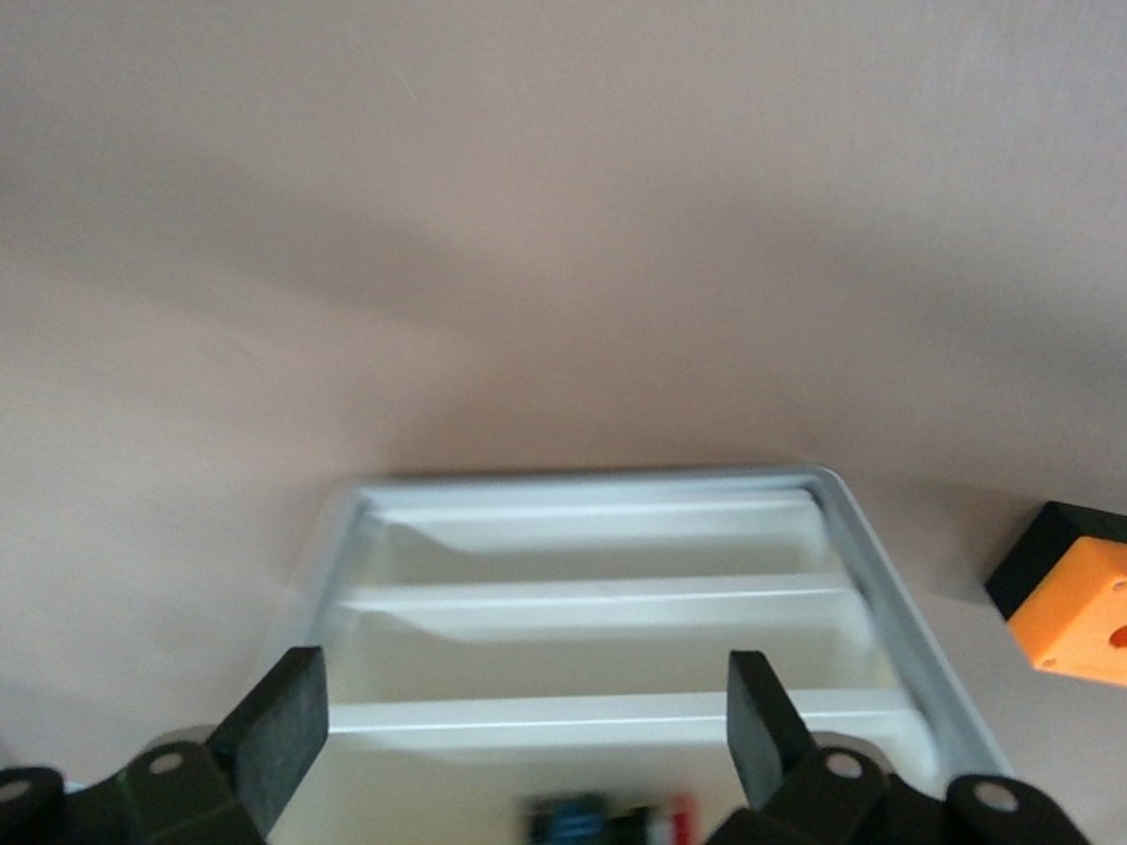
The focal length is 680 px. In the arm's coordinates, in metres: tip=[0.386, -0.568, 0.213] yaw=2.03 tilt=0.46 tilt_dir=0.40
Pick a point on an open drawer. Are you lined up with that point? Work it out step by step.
Open drawer: pixel (879, 581)
Spot straight below the gripper: (559, 326)
Offset right in the image ≈ 0.152 m
Offset up in the image ≈ -0.093 m
Image right, in the arm's axes = (cos(yaw), sin(yaw)) = (cos(2.03), sin(2.03)) = (-0.443, 0.896)
Image up, in the arm's axes = (-sin(yaw), cos(yaw)) = (-0.896, -0.443)
Move = offset right × image right + offset up × image up = 0.152 × (-0.443, 0.896) + (-0.093) × (-0.896, -0.443) = (0.016, 0.177) m
New position = tip + move = (0.386, -0.568) + (0.016, 0.177) = (0.402, -0.391) m
Distance to move = √(0.016² + 0.177²) = 0.178 m
Lined up (within 0.02 m)? 0.178 ≥ 0.02, so no
